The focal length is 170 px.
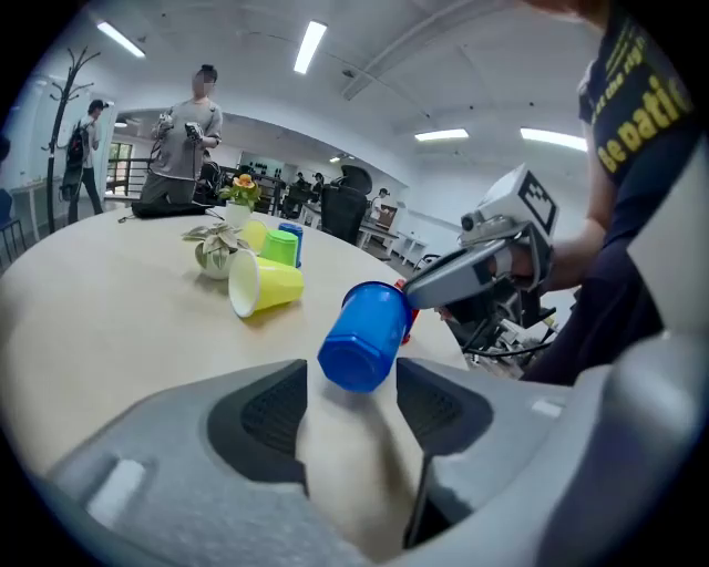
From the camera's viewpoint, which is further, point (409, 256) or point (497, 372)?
point (409, 256)

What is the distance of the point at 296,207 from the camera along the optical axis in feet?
10.866

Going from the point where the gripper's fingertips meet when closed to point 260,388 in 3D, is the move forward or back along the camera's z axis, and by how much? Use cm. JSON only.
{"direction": "back", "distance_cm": 5.9}

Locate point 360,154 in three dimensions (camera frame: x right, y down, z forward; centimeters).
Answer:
(19.2, -310.3, 360.1)

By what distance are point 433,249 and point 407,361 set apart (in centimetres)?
441.2

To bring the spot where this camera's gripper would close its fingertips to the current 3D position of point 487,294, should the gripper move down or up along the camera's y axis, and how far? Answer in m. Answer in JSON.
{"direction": "up", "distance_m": 0.037}

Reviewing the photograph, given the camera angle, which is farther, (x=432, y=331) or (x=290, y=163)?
(x=290, y=163)

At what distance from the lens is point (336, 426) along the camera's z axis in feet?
0.354

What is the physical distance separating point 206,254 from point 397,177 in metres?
5.182

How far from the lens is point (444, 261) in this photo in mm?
186

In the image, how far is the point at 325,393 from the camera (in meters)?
0.133

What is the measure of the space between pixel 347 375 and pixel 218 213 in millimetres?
672

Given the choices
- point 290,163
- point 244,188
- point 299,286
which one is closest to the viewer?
point 299,286

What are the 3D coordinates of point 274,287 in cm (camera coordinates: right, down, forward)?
(-8.6, 0.9, 17.2)

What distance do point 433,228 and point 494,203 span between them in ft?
14.636

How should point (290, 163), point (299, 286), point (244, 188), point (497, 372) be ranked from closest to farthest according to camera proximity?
point (299, 286)
point (244, 188)
point (497, 372)
point (290, 163)

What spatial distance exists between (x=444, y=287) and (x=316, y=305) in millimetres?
187

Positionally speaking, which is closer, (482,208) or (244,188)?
(482,208)

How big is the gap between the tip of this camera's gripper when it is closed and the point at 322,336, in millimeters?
100

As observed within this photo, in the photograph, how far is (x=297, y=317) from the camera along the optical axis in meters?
0.210

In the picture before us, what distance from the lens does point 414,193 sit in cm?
446.9

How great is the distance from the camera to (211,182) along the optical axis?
6.055 feet

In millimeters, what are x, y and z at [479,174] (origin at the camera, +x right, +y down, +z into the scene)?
(2889, -2394, 2913)

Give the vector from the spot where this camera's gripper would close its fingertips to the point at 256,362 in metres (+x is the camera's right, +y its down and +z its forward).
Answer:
(-0.097, 0.025, 0.023)

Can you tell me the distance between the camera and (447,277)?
115 mm

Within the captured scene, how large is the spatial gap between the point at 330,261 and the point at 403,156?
5.096 metres

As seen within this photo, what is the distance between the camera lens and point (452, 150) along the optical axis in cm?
305.2
